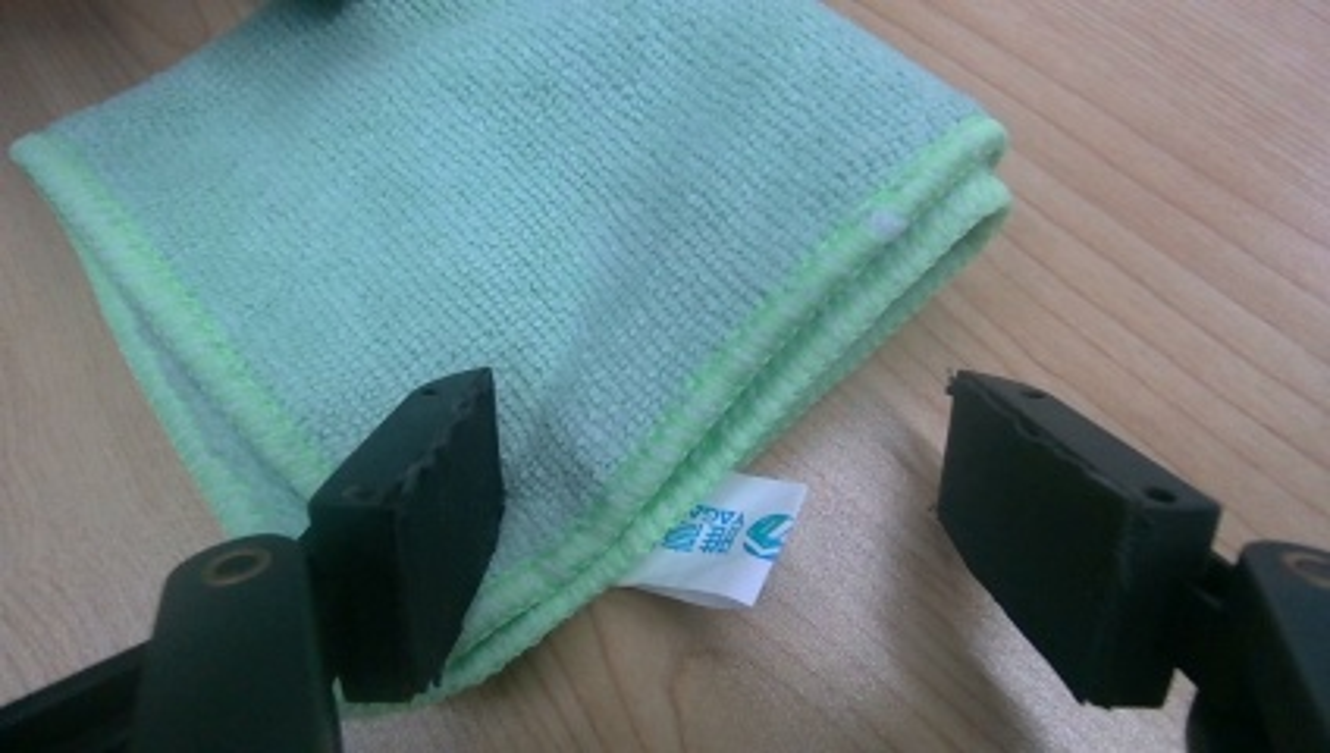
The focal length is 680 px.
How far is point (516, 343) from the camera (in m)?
0.117
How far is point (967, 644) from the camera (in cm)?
10.0
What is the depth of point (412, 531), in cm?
6.5
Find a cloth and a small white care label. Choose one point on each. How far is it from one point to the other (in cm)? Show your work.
Cloth: pixel (625, 199), depth ≈ 12.2 cm
Small white care label: pixel (707, 563), depth ≈ 10.6 cm
Difference across the image ≈ 6.2 cm
Depth difference = 12.2 − 10.6 = 1.6 cm
Straight-line distance = √(difference across the image² + depth difference²) = √(6.2² + 1.6²) = 6.4 cm
